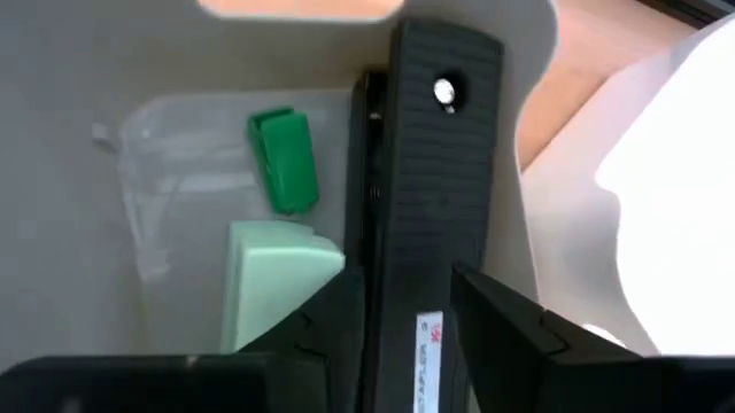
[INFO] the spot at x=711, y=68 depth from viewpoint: 17.9 centimeters
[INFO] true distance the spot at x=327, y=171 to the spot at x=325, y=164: 0.3 centimeters
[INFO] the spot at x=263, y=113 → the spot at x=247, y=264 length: 8.8 centimeters
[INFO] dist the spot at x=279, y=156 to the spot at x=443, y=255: 8.1 centimeters
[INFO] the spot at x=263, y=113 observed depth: 16.6 centimeters
